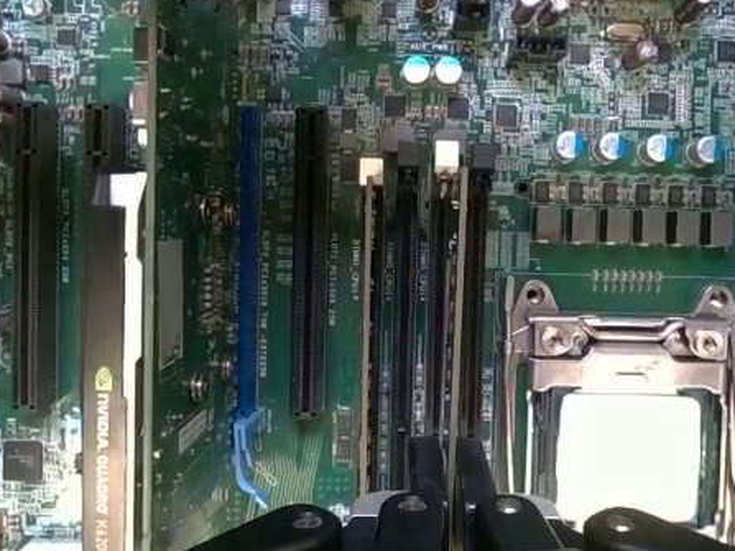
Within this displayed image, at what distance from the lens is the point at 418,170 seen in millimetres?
175

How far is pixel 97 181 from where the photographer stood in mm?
132

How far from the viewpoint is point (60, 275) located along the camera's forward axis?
0.198 meters

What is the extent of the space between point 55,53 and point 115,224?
0.325 feet

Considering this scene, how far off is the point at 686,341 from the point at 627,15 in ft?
0.326

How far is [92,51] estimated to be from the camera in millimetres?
195

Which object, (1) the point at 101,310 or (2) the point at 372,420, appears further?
(2) the point at 372,420

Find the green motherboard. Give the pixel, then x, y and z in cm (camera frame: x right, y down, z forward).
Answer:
(645,71), at (8.4, -6.2, 18.9)

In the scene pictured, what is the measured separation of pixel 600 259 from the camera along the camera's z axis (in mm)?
192

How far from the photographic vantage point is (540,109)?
0.625 feet

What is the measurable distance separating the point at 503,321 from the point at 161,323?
10.2 cm

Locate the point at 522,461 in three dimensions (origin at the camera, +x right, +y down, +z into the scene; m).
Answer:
(0.046, 0.056, 0.193)

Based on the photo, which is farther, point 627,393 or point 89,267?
point 627,393

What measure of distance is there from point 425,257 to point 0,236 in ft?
0.417

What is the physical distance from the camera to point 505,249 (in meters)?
0.193

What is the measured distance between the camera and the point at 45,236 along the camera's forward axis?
19.5cm

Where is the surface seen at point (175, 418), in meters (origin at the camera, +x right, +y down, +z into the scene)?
(-0.041, 0.031, 0.141)
